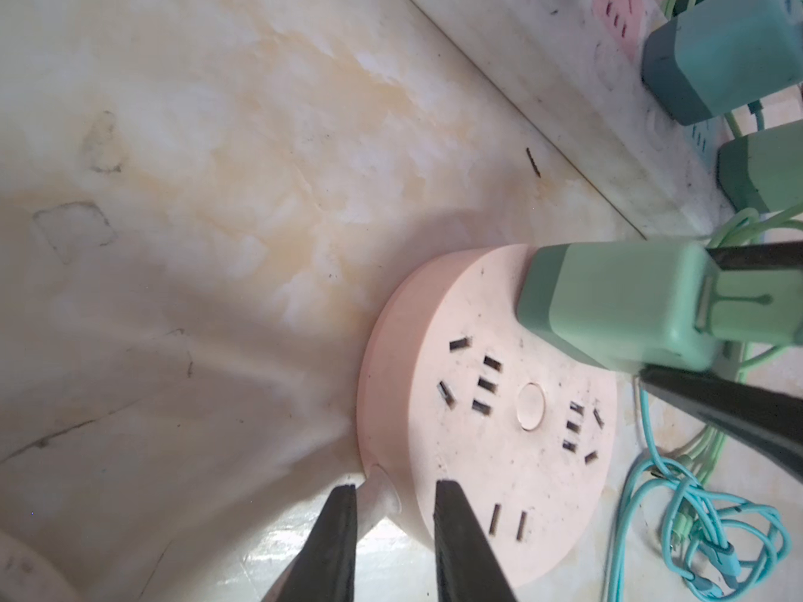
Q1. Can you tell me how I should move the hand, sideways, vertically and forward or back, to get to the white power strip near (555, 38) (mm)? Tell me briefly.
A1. Move 59 millimetres right, 97 millimetres up and 103 millimetres forward.

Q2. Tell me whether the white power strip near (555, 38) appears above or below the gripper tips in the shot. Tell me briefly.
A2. The white power strip near (555, 38) appears above the gripper tips in the shot.

